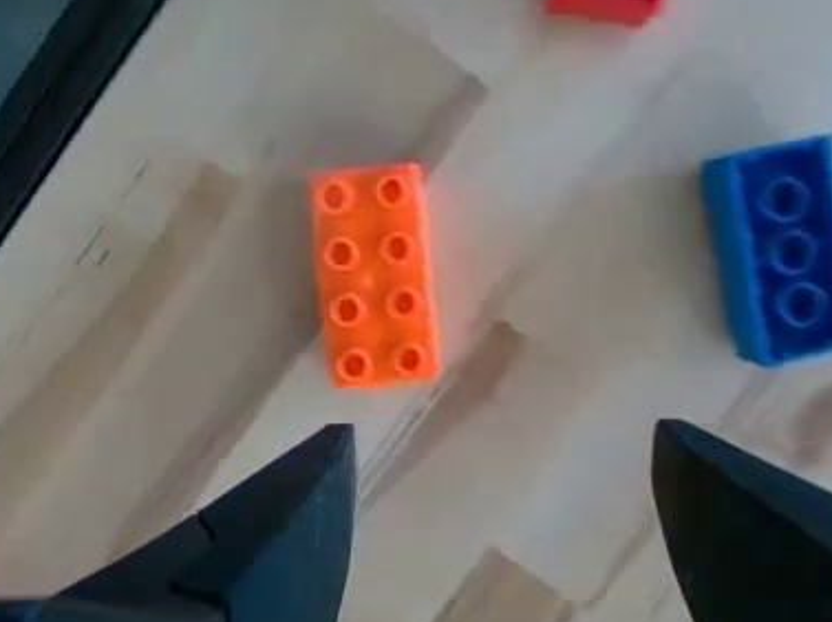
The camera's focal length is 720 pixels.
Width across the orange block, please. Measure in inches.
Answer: 1.4 inches
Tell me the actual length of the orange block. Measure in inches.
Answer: 2.5 inches
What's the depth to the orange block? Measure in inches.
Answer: 8.2 inches
